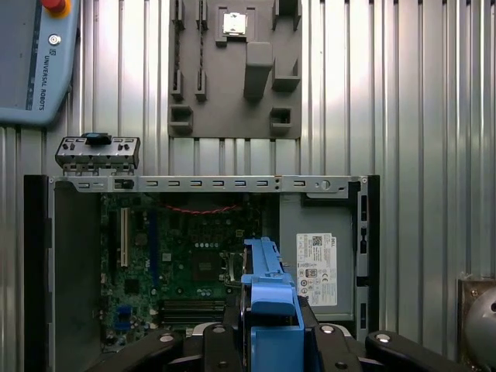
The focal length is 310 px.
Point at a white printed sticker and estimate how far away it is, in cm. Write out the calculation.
Pixel: (318, 265)
Opposite edges: (316, 234), (316, 305)
Size in pixels = 305 - 234 = 71 px
Real size: about 7.6 cm
Depth = focal length * real size / size in pixels = 310 * 7.6 / 71 = 33.2 cm
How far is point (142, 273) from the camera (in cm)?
45.9
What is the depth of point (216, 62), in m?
0.47
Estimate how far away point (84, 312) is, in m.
0.41
